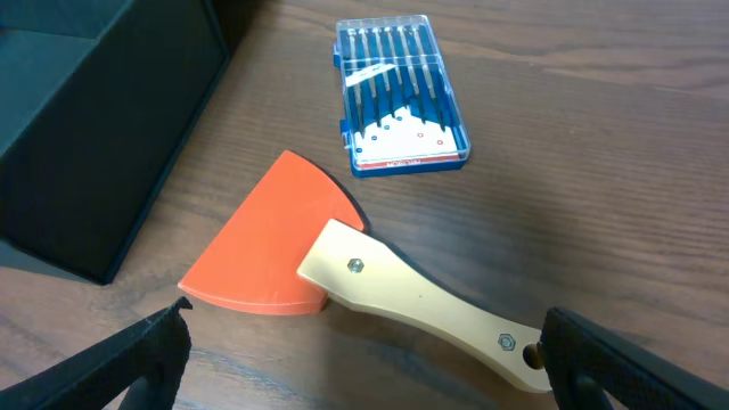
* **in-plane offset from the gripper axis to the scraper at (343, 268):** left by 0.9 centimetres / down by 3.2 centimetres
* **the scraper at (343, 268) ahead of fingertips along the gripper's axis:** 7.8 centimetres
